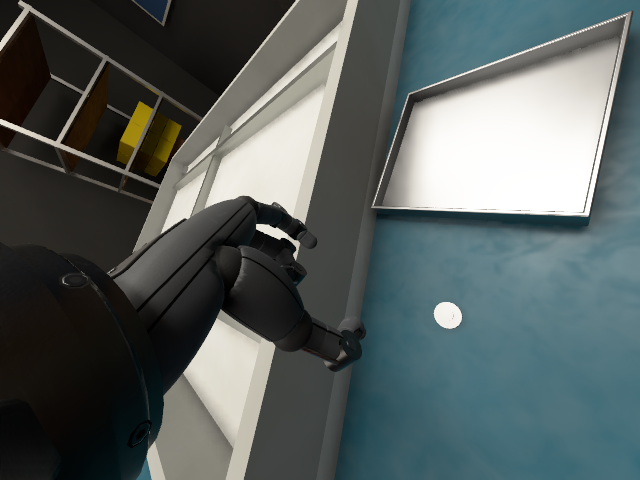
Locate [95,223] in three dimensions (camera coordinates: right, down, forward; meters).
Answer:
(-3.792, -0.279, 3.836)

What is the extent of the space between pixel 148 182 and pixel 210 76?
10.756 feet

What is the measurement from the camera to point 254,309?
0.08 m

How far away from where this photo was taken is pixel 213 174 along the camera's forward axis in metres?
1.29

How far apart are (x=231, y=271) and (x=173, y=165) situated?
2.50 meters

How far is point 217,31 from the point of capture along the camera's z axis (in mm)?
3924

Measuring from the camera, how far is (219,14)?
12.013 ft

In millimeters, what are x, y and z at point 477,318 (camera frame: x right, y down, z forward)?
(206, 103, 298)

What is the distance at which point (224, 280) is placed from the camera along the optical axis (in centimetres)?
7.4

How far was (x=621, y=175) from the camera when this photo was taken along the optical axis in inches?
9.82

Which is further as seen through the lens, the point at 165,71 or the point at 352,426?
the point at 165,71

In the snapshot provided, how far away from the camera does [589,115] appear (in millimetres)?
279

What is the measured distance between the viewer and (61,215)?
140.70 inches

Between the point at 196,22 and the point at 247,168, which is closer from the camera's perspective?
the point at 247,168

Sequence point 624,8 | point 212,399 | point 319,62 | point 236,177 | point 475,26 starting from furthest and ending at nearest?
point 236,177, point 319,62, point 212,399, point 475,26, point 624,8

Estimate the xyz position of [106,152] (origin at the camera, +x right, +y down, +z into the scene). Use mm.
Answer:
(-3719, -1524, 3956)

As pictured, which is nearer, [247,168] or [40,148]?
[247,168]

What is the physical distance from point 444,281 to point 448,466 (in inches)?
8.74

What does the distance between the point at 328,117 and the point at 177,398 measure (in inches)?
30.86

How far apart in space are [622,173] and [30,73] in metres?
5.06

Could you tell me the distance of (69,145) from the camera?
274.8 cm

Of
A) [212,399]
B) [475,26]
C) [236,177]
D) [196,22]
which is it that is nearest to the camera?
[475,26]

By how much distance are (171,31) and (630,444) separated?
20.575 ft
